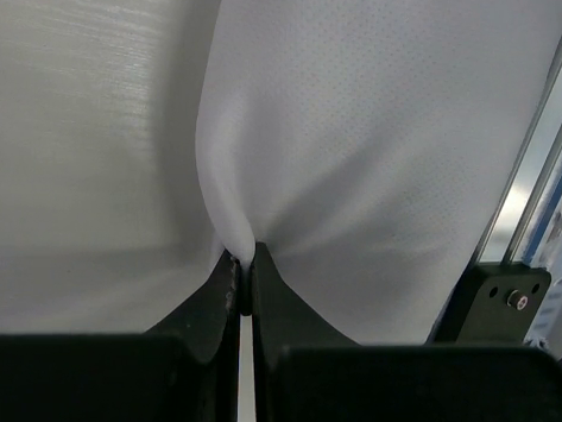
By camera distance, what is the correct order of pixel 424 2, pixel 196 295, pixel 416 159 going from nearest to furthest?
pixel 196 295, pixel 424 2, pixel 416 159

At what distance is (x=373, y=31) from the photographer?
15.1cm

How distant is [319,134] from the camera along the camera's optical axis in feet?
0.501

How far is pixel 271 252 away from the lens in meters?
0.158

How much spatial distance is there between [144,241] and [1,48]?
65 millimetres

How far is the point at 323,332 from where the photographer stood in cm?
8.3

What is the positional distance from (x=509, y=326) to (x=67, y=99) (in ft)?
0.828

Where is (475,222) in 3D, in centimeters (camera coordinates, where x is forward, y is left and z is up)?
(21.8, -8.8, -0.5)

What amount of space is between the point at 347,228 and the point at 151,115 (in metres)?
0.085

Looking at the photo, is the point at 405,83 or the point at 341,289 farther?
the point at 341,289

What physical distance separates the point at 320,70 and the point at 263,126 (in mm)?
26

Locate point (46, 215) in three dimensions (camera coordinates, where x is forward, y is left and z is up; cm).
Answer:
(12.1, 6.3, -0.1)

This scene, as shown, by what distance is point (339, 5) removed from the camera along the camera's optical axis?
141mm

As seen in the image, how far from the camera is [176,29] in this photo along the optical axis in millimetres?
119

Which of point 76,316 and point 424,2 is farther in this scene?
point 424,2

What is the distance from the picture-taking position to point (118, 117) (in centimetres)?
12.0

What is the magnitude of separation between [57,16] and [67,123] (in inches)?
1.01

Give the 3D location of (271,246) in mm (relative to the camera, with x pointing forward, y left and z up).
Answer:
(157, 3, -12)

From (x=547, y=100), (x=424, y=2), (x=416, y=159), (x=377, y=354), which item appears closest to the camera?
(x=377, y=354)

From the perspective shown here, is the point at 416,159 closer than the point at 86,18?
No

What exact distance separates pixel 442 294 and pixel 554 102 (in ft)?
0.338

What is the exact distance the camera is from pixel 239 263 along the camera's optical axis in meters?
0.126

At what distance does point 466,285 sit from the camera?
237 millimetres
